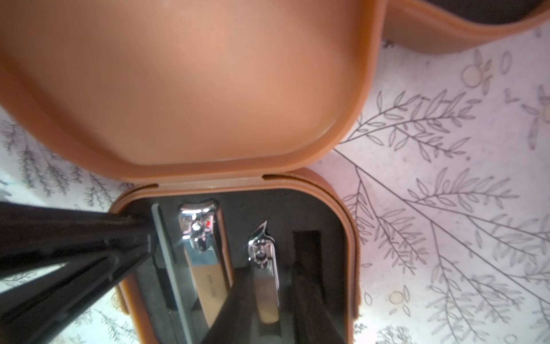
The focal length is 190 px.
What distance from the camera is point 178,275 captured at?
0.299 feet

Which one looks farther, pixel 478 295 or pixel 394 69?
pixel 478 295

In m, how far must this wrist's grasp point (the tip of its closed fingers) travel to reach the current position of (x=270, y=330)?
0.024

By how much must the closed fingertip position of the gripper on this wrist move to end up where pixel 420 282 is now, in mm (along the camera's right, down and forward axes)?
(74, 2, 2)

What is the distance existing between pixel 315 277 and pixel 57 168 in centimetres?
14.0

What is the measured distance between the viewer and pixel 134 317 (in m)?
0.096

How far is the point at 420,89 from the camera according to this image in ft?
0.248

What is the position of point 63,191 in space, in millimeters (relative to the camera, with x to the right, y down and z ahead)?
(-112, 11, 104)

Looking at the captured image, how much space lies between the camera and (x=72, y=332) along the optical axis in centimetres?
13.2

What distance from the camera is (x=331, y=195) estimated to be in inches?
2.83

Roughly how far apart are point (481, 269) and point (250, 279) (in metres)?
0.110

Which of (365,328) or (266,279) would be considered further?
(365,328)

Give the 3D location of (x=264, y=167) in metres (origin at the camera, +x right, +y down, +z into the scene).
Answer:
(-0.003, -0.001, 0.070)

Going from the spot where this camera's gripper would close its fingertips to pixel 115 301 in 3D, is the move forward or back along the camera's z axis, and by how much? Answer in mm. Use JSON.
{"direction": "forward", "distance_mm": 26}

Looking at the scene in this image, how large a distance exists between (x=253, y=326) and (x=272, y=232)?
2.01 inches

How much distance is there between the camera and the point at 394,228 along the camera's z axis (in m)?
0.091

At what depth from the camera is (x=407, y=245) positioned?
0.093m

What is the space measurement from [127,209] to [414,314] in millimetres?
149

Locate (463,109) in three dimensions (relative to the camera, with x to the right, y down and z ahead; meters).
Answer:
(0.076, -0.022, 0.076)

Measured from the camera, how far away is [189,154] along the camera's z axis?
73 mm

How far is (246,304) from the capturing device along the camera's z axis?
0.078 meters

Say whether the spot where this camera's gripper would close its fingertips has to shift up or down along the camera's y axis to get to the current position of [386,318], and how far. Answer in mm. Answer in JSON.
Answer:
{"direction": "down", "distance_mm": 24}

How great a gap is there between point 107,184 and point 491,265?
7.59 inches

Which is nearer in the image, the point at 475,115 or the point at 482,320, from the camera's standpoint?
the point at 475,115

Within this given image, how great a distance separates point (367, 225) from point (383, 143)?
0.120 ft
